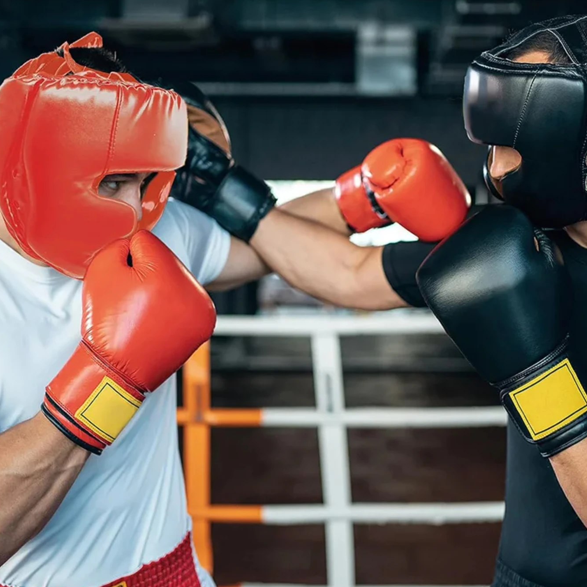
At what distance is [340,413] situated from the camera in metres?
2.09

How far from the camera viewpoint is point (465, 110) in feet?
3.60

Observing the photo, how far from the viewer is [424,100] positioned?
7525 millimetres

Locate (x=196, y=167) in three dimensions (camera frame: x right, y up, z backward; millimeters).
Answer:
(-194, 251, -1426)

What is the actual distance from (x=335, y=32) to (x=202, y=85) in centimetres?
211

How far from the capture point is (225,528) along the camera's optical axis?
3.33 m

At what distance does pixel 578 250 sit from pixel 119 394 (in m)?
0.75

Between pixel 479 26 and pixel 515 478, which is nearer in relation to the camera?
pixel 515 478

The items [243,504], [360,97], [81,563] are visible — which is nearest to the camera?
[81,563]

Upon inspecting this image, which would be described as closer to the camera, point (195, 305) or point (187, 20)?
point (195, 305)

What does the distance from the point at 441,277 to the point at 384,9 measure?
4966 mm

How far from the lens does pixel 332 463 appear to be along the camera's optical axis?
6.89ft

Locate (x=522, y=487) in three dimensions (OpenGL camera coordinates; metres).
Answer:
(0.38, -0.32, -1.20)

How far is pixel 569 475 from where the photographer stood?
0.94m

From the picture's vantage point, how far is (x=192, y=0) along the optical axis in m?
5.02

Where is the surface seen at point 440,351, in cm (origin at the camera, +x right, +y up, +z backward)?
(195, -76, -946)

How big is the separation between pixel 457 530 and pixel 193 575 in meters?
2.28

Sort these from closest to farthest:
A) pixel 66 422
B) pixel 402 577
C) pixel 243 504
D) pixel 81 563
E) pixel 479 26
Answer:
1. pixel 66 422
2. pixel 81 563
3. pixel 402 577
4. pixel 243 504
5. pixel 479 26

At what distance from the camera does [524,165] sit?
1.04 meters

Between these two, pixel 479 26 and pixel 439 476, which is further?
pixel 479 26

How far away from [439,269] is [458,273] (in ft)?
0.12

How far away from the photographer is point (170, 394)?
1.27 m

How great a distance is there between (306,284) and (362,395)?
18.1 ft
